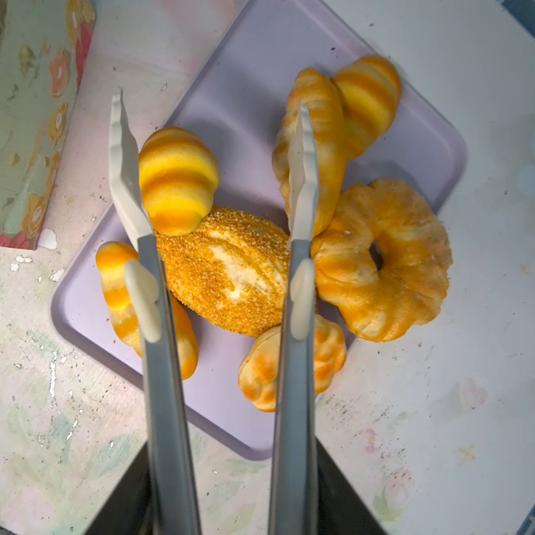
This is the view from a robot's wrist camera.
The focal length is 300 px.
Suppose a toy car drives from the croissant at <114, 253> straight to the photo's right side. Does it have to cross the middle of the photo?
Yes.
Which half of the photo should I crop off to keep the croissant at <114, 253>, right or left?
Right.
